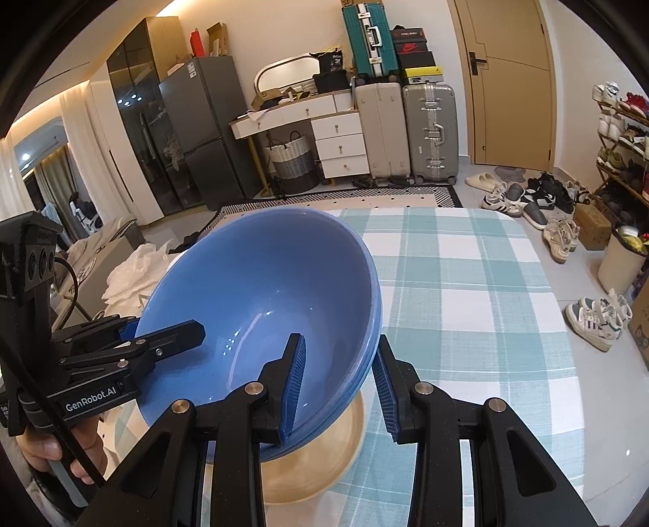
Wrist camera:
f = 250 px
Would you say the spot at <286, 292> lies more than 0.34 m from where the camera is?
no
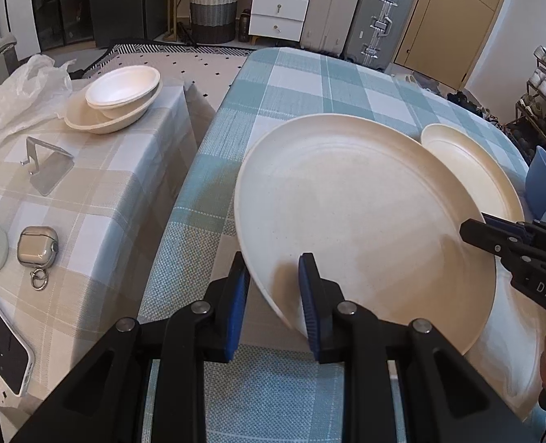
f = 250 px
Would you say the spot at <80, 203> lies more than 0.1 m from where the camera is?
yes
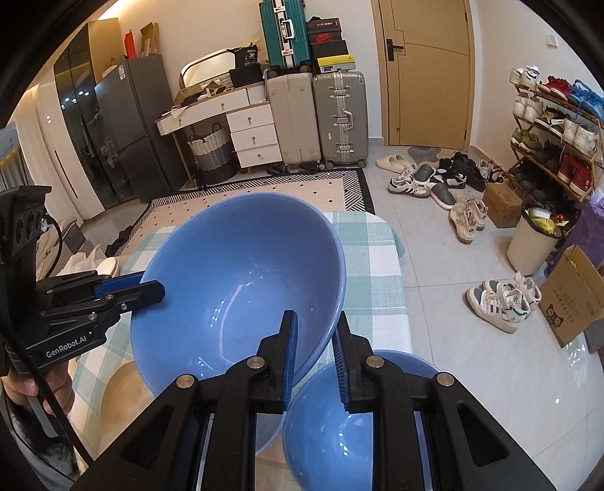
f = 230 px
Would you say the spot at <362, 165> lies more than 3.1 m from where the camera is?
no
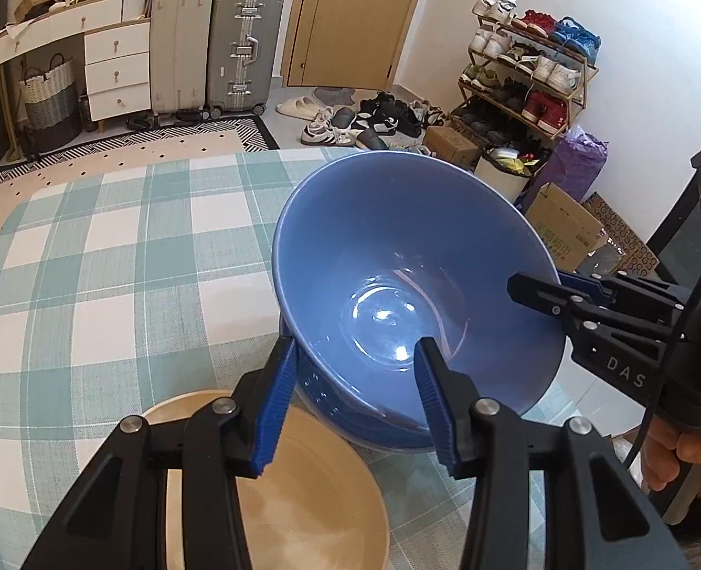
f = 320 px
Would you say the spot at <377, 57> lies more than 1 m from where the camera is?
yes
